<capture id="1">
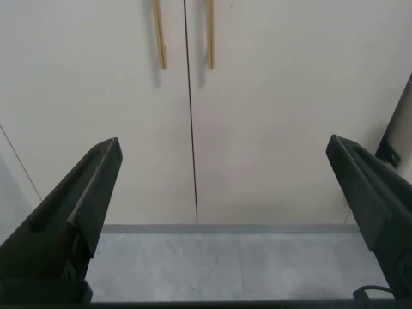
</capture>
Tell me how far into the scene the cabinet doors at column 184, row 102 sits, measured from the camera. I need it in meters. ~0.539 meters.
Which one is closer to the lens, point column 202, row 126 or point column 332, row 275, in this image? Point column 202, row 126.
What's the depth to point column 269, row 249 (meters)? ~0.812 meters.
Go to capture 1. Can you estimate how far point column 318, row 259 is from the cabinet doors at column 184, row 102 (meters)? ~0.588 meters.
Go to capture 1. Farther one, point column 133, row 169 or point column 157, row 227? Point column 157, row 227.
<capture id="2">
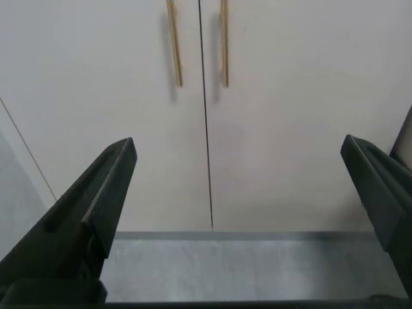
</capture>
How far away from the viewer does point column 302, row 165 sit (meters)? ~0.623 meters.
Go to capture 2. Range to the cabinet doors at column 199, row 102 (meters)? ~0.541 meters.
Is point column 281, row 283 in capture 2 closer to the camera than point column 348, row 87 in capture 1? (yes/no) No.
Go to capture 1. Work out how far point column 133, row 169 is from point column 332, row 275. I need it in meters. ~0.598 meters.
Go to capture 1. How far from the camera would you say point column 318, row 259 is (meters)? ~0.783 meters.
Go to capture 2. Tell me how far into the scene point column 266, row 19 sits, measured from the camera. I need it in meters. ~0.444 meters.
